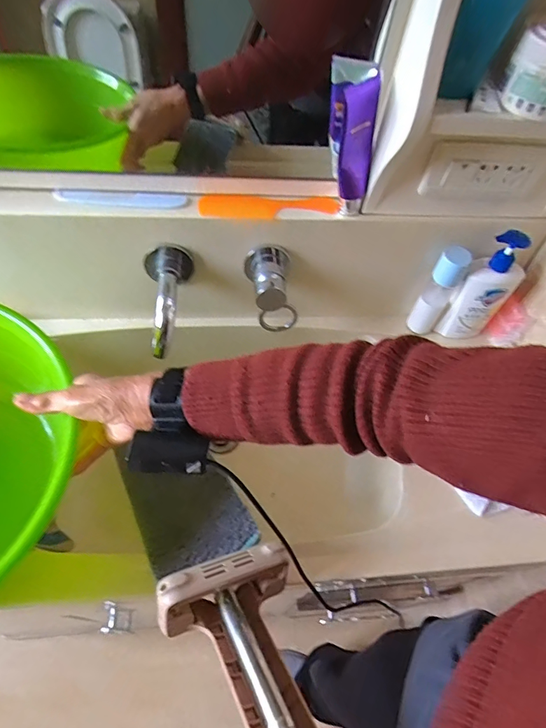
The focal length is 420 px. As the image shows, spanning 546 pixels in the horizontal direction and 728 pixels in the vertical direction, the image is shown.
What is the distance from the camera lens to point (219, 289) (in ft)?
2.066

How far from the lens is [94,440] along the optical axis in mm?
448

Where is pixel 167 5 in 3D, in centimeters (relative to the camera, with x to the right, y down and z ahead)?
(-30.1, -101.8, 119.1)

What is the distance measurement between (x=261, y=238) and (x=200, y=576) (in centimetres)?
42.1

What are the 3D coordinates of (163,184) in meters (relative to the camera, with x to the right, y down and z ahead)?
(-0.143, -0.234, 0.547)

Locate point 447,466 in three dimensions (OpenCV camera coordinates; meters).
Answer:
(0.118, 0.069, 0.283)

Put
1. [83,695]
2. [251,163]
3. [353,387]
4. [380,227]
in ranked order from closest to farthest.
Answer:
1. [353,387]
2. [380,227]
3. [251,163]
4. [83,695]

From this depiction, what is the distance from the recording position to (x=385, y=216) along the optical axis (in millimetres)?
565

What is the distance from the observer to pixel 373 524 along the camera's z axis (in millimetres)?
697

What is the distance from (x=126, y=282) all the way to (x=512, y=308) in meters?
0.589

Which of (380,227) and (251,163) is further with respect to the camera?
(251,163)

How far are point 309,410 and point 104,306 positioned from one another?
1.418ft

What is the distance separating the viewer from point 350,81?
18.34 inches

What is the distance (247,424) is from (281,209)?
1.057 feet

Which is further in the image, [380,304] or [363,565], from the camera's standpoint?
[380,304]

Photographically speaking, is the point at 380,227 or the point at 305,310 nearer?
the point at 380,227

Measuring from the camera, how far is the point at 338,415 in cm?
33.9

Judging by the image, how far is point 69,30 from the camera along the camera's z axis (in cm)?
123.4

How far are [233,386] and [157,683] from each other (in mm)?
1107

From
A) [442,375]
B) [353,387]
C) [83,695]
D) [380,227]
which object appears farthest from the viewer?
[83,695]

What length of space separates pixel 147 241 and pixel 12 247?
0.173 metres

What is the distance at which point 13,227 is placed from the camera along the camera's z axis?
0.526 meters

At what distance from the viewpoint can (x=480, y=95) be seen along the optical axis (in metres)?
0.412
